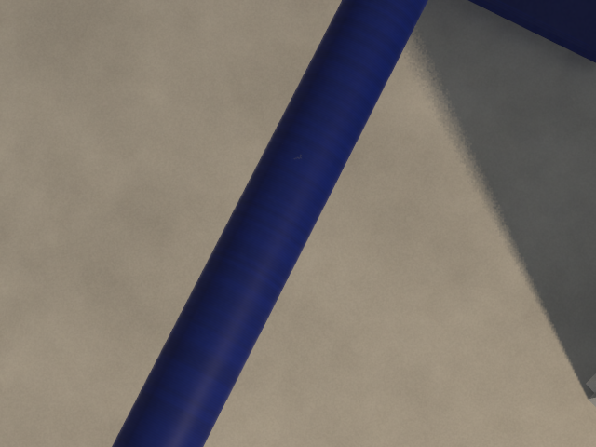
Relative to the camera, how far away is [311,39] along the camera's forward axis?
1.945 ft

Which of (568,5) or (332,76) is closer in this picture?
(332,76)

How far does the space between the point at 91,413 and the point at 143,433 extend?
0.609ft

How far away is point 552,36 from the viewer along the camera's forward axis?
59.1 centimetres

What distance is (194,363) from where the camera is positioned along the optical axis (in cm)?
38.5

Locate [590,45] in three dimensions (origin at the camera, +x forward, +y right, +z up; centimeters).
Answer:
(58.6, 11.5, 7.0)

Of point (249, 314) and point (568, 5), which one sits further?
point (568, 5)

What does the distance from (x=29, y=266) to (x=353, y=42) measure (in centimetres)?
21.7

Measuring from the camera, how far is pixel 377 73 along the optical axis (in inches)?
15.92

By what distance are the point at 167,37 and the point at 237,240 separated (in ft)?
0.706

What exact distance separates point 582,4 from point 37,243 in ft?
0.764

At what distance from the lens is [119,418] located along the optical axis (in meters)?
0.563

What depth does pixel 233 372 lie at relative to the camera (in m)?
0.391

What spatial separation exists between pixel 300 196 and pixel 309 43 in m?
0.208

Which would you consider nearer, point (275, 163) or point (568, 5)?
point (275, 163)

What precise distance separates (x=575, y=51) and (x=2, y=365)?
0.256 metres

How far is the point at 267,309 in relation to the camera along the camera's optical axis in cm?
39.5

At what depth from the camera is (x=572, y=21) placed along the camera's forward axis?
0.587m

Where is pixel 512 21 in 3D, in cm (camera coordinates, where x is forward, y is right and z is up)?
(59.6, 8.6, 8.1)

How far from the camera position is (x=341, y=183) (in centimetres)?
58.3

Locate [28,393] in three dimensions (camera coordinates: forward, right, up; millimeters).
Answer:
(563, -102, -64)
